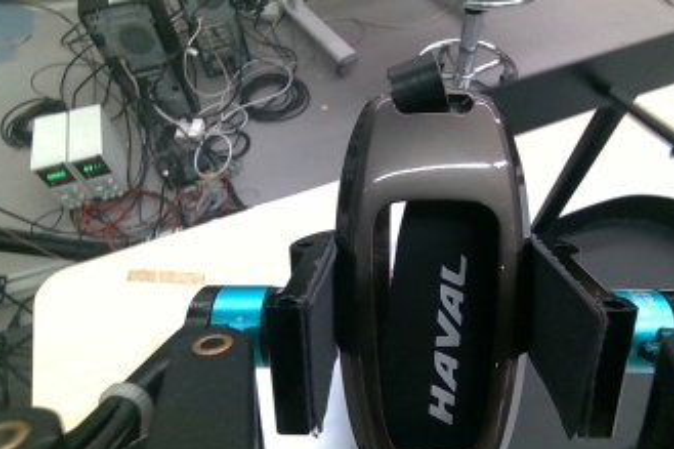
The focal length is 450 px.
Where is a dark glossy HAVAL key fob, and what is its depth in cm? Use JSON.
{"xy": [429, 286], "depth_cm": 8.3}
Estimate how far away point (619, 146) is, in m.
0.418
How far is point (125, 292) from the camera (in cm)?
33.3
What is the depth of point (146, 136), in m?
1.290
